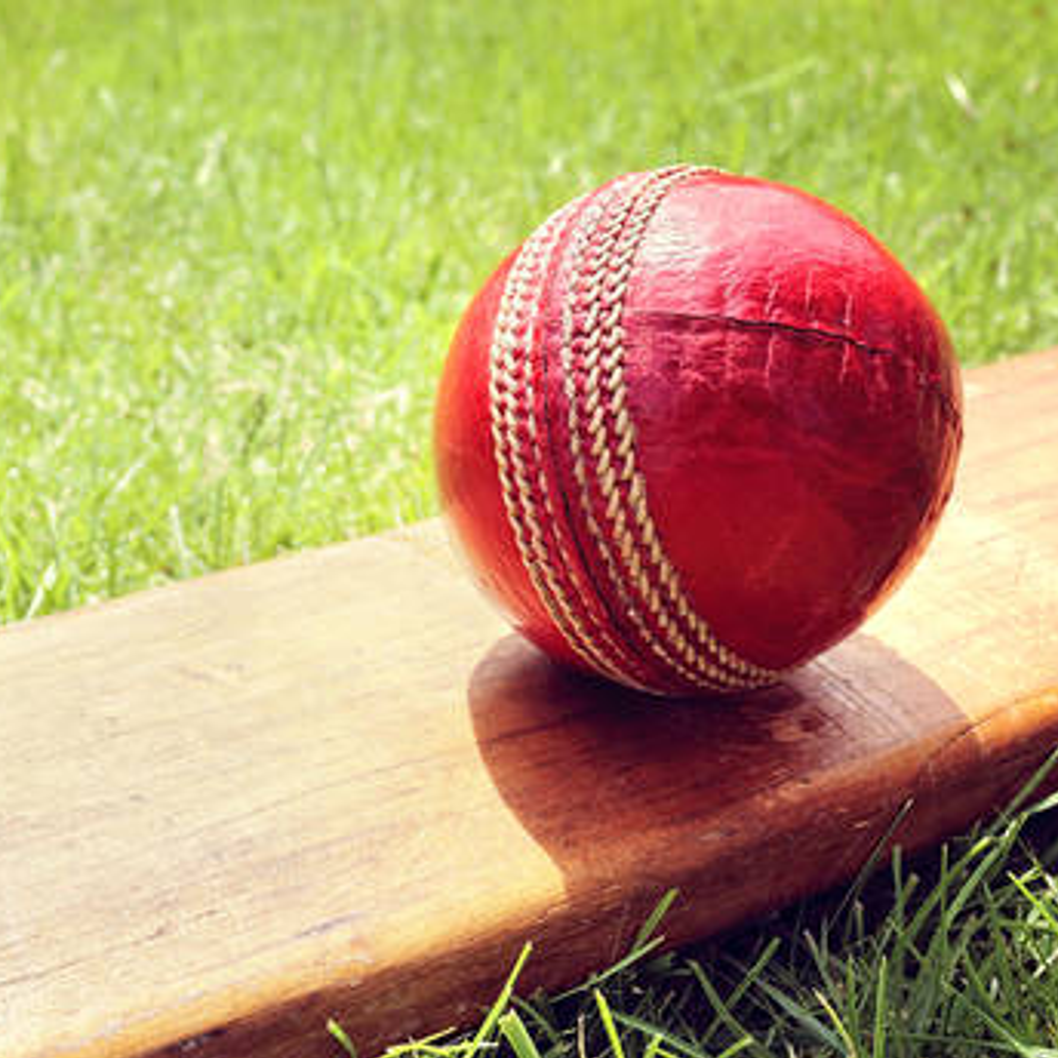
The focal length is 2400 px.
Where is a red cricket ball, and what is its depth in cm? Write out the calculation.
Location: (696, 432)
Endpoints: (505, 610), (887, 253)
Apparent size = √((887 - 505)² + (610 - 253)²) = 523 px
Actual size ≈ 7.1 cm
Distance from the camera = focal length · actual size / apparent size = 2400 · 7.1 / 523 = 32.6 cm
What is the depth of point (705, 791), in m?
0.352
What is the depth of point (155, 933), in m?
0.329
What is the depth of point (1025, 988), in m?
0.341
